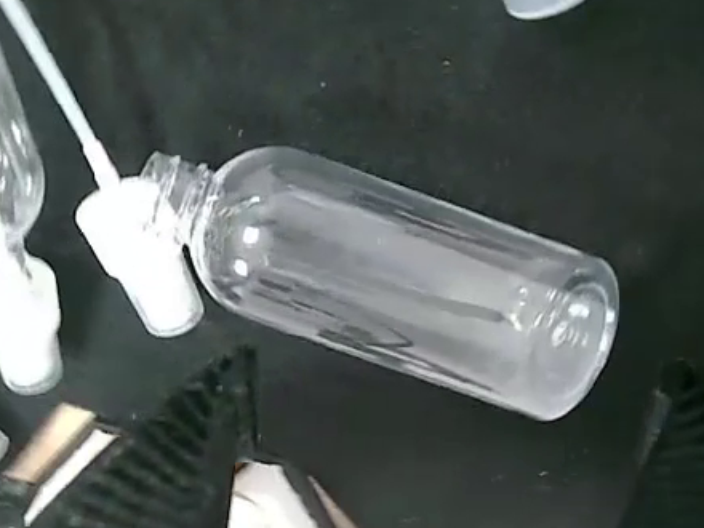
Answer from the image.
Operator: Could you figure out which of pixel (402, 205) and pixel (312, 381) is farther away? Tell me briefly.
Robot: Measured from the camera, the farther of pixel (402, 205) and pixel (312, 381) is pixel (312, 381).
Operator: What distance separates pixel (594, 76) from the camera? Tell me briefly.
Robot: Pixel (594, 76) has a depth from the camera of 16.2cm.
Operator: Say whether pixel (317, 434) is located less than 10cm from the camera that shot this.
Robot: no
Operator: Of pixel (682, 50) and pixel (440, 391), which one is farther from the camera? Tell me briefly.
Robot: Between pixel (682, 50) and pixel (440, 391), the one that lies farther from the camera is pixel (440, 391).
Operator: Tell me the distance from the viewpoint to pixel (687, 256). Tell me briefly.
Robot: Pixel (687, 256) lies at roughly 18.5cm from the camera.
